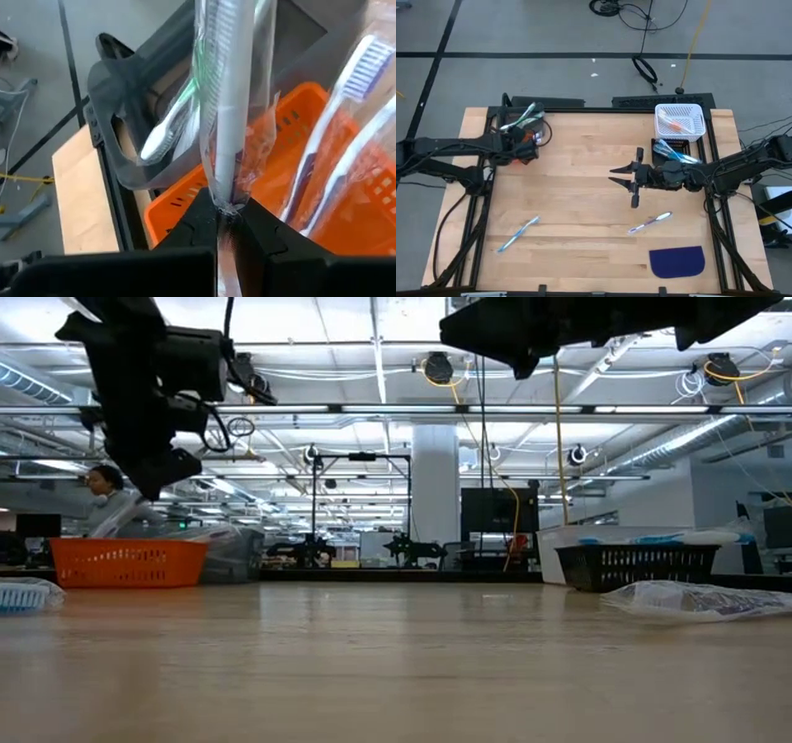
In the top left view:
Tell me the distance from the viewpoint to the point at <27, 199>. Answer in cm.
192.9
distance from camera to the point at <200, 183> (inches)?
7.7
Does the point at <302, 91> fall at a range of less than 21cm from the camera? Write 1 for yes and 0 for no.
1
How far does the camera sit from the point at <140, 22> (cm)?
176.8
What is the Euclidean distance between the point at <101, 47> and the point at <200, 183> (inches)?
8.3
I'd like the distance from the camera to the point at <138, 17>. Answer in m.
1.790
